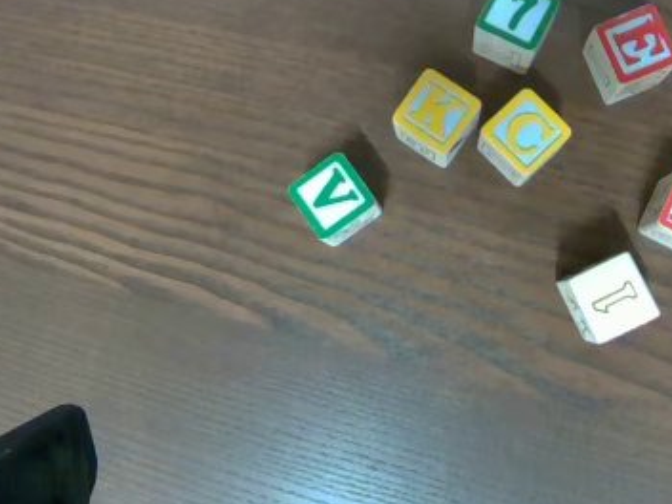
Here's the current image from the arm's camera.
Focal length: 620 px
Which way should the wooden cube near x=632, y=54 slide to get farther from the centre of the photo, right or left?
Right
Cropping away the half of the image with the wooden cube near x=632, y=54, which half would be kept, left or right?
Left
